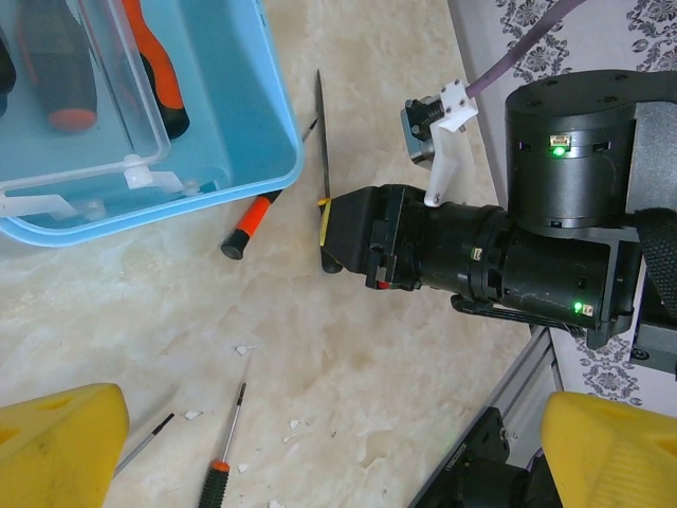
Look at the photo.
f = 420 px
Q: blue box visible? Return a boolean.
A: true
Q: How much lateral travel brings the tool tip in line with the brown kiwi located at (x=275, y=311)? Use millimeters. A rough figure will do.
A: no brown kiwi visible
